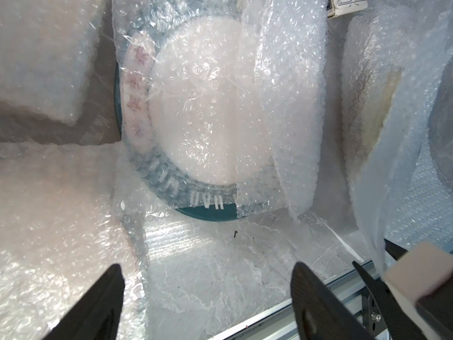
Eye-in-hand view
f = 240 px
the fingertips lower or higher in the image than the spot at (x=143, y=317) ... higher
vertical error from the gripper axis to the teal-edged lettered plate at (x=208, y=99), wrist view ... up 0.028 m
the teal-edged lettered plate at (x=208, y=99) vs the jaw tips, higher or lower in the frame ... higher
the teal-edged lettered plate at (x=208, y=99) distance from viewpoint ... 0.200 m
